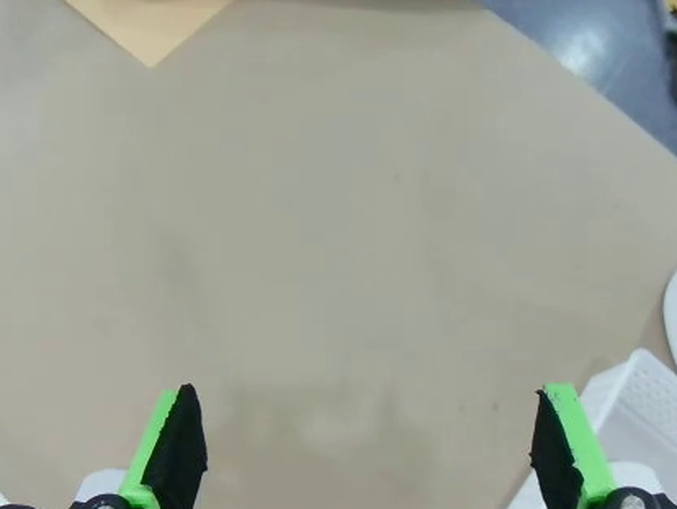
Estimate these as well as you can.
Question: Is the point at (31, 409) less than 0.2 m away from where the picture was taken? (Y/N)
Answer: N.

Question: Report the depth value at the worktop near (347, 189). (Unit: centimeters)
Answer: Roughly 46.2 cm.

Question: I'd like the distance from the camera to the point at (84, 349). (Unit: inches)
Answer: Roughly 16.1 in.

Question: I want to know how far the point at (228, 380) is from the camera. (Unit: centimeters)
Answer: Roughly 41.3 cm.

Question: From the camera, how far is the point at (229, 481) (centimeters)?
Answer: Roughly 39.3 cm.

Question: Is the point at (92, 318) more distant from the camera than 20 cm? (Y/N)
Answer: Y.

